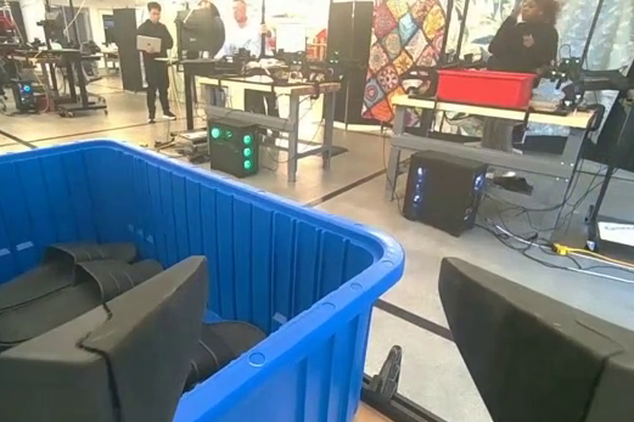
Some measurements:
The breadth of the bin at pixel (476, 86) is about 0.7 feet.
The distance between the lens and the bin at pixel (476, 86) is 8.4 feet.
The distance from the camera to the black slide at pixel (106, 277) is 1.7 feet.
